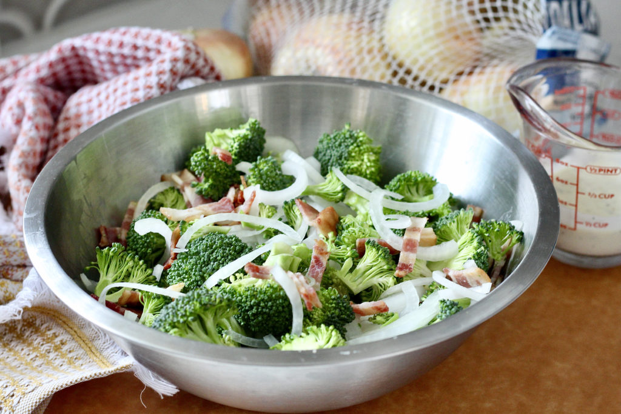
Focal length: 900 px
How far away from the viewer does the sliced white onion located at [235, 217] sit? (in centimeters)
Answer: 50.2 centimeters
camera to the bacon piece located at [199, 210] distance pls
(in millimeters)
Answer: 516 millimeters
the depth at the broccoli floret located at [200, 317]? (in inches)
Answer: 16.6 inches
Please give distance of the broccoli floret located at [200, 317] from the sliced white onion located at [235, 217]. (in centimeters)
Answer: 9.2 centimeters
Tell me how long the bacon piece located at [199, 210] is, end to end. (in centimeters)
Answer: 4.2 centimeters
